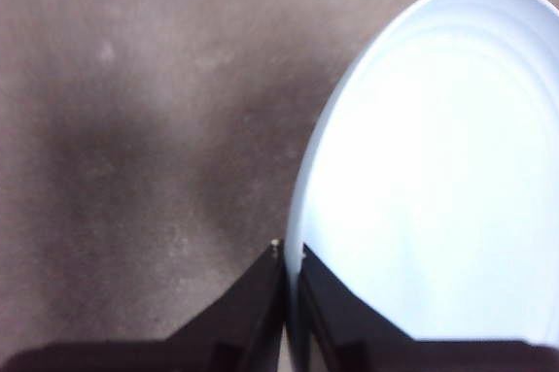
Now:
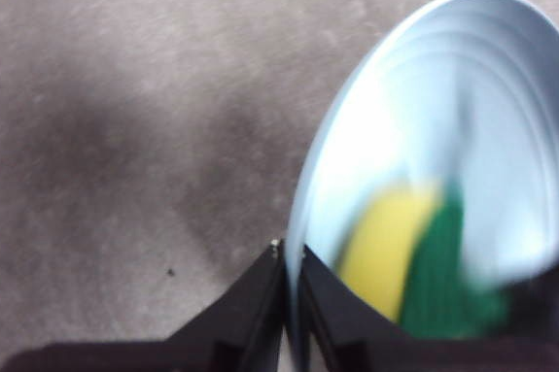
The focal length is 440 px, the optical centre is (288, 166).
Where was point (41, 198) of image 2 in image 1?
[249, 188]
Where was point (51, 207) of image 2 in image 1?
[255, 195]
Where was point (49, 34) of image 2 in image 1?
[258, 76]
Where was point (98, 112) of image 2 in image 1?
[287, 134]
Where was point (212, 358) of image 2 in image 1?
on the gripper
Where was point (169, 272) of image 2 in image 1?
hidden
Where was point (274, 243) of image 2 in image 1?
on the gripper
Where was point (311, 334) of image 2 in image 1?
on the gripper
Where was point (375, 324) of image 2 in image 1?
on the gripper
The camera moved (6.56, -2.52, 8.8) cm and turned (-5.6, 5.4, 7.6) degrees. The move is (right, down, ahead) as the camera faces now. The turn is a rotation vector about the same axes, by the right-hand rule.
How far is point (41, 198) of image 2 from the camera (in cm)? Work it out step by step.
In image 1: (249, 188)
Lens distortion: small
With the camera's turn undone = (249, 188) rotated by (5.6, -5.4, -7.6) degrees = (207, 153)
Disparity in x = 207 - 41 = 166 px
Pixels from centre = 207 - 288 = -81 px
Depth = (focal length * move right - pixels from centre * move ahead) / disparity = (440 * 6.56 - (-81) * 8.8) / 166 = (2886.4 - (-712.8)) / 166 = 3599.2 / 166 = 21.7 cm
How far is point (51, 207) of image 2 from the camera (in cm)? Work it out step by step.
In image 1: (255, 195)
Lens distortion: small
With the camera's turn undone = (255, 195) rotated by (5.6, -5.4, -7.6) degrees = (214, 159)
Disparity in x = 214 - 51 = 163 px
Pixels from centre = 214 - 288 = -74 px
Depth = (focal length * move right - pixels from centre * move ahead) / disparity = (440 * 6.56 - (-74) * 8.8) / 163 = (2886.4 - (-651.2)) / 163 = 3537.6 / 163 = 21.7 cm
